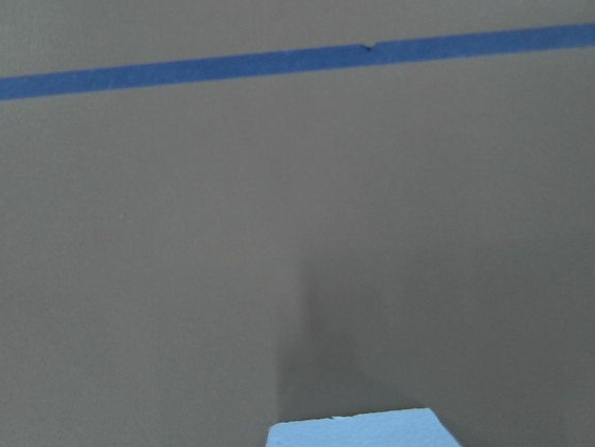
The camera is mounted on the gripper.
The surface at (x=470, y=125) lies at roughly 20 cm from the camera.
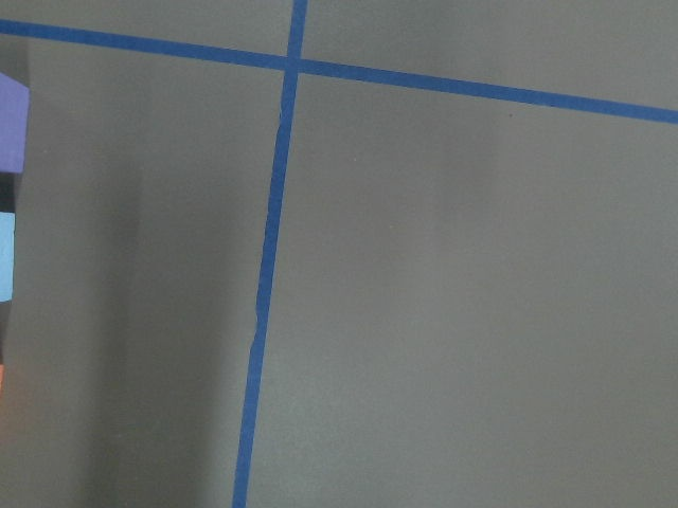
The surface at (x=663, y=29) lies at roughly 37 cm from the camera.
